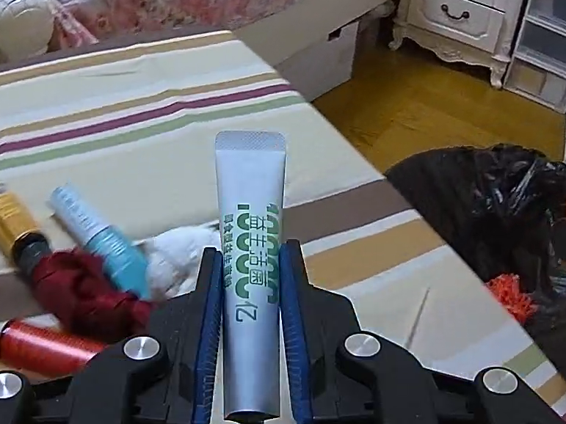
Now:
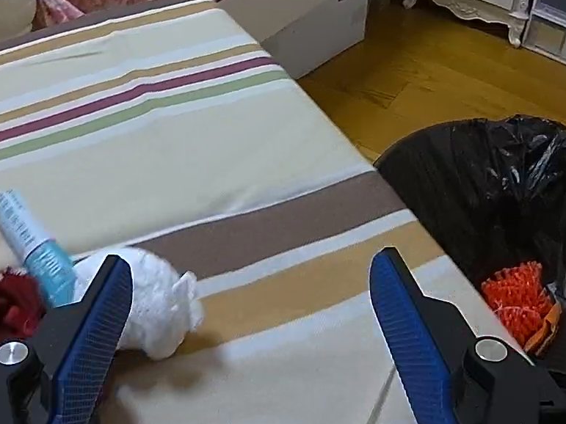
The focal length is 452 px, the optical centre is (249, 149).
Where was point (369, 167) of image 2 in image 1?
[381, 176]
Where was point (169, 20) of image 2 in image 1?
[195, 48]
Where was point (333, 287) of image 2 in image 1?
[358, 267]
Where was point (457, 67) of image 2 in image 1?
[440, 107]
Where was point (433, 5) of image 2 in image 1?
[418, 47]
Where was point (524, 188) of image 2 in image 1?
[506, 207]
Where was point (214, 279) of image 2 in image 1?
hidden
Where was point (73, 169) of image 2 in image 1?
[121, 170]
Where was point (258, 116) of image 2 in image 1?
[284, 132]
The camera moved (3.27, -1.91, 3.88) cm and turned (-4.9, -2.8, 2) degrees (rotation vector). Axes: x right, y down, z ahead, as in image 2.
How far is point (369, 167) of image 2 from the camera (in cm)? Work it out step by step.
Match in image 1: (381, 176)
Lens distortion: small
Corrected for the turn = (381, 176) rotated by (4.9, 2.8, -2) degrees = (405, 132)
Shift in x = 405 - 369 = 36 px
Pixels from centre = 405 - 249 = 156 px
Depth = (focal length × move right - pixels from centre × move ahead) / shift = (452 × 3.27 - 156 × 3.88) / 36 = (1478.04 - 605.28) / 36 = 872.76 / 36 = 24.2 cm
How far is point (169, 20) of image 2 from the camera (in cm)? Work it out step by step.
Match in image 1: (195, 48)
Lens distortion: small
Corrected for the turn = (195, 48) rotated by (4.9, 2.8, -2) degrees = (212, 9)
Shift in x = 212 - 169 = 43 px
Pixels from centre = 212 - 249 = -37 px
Depth = (focal length × move right - pixels from centre × move ahead) / shift = (452 × 3.27 - (-37) × 3.88) / 43 = (1478.04 - (-143.56)) / 43 = 1621.6 / 43 = 37.7 cm
